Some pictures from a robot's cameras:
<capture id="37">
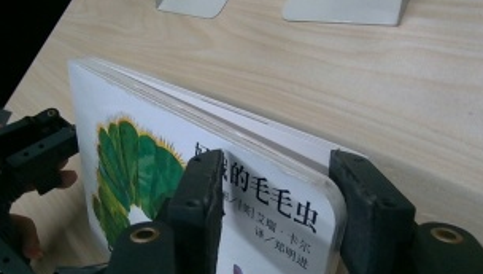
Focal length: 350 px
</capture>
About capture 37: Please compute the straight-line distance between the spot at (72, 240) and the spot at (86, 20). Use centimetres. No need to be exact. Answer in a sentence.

The direct distance between the spot at (72, 240) and the spot at (86, 20) works out to 27 centimeters.

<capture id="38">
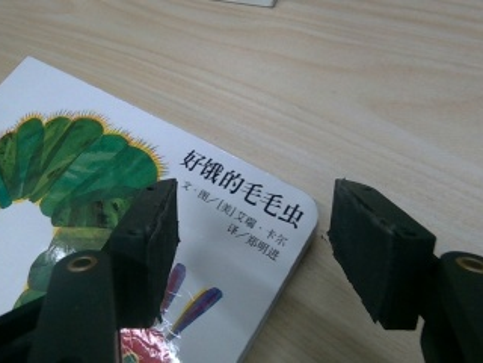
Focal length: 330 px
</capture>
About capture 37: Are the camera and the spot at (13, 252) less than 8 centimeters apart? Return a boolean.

false

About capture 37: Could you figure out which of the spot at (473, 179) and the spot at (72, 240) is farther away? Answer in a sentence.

Comparing how far the spot at (473, 179) and the spot at (72, 240) are from the camera, the farther is the spot at (72, 240).

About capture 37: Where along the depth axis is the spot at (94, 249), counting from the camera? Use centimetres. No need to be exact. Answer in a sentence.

The scene depth at the spot at (94, 249) is 26 centimeters.

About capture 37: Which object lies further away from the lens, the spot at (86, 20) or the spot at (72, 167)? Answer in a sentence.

Between the spot at (86, 20) and the spot at (72, 167), the object deeper in the scene is the spot at (86, 20).

